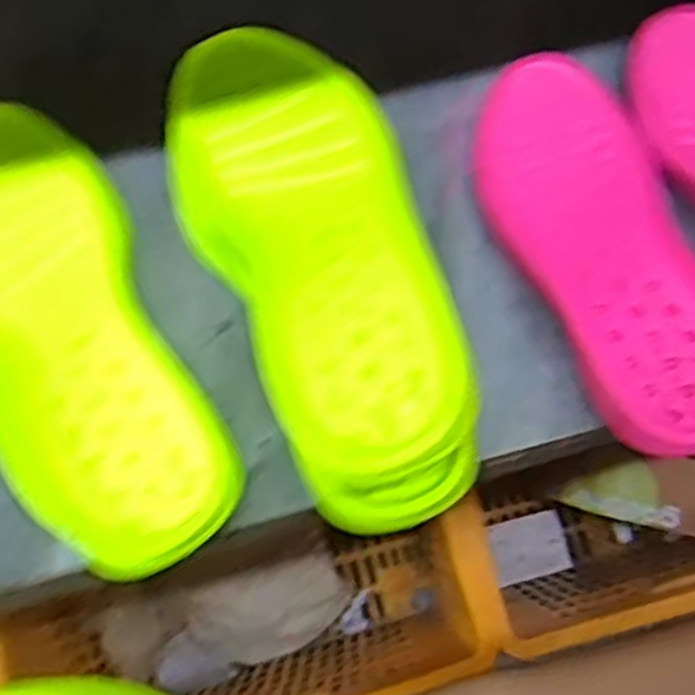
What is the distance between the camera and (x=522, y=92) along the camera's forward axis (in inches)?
20.27

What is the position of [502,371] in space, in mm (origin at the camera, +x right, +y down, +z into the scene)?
(84, 13, 480)

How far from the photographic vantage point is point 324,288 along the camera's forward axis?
0.44 meters

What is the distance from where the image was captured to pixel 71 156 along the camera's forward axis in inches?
20.83

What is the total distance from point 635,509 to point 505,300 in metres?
0.74

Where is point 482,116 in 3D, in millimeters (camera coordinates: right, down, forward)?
(78, -132, 518)

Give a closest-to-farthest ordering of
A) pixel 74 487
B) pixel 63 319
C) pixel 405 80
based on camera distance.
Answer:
1. pixel 74 487
2. pixel 63 319
3. pixel 405 80

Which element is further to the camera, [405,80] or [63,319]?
[405,80]

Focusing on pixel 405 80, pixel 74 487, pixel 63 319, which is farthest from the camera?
pixel 405 80

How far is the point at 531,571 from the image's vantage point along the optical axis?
4.040ft

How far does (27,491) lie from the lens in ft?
1.36

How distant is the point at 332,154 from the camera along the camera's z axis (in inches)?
19.15

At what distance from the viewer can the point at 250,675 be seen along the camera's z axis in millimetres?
1142

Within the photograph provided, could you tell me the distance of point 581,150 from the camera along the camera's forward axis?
50.8 centimetres

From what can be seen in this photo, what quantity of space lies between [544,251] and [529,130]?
2.92 inches

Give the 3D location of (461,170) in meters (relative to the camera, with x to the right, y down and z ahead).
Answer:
(0.065, -0.101, 0.514)

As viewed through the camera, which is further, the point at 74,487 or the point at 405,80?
the point at 405,80

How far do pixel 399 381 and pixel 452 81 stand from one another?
0.25 metres

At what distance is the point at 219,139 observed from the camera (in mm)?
506

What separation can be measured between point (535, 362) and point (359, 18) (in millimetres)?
267

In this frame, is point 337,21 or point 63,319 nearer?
point 63,319

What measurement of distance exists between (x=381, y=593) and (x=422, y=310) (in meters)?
0.89

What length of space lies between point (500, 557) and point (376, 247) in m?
0.90
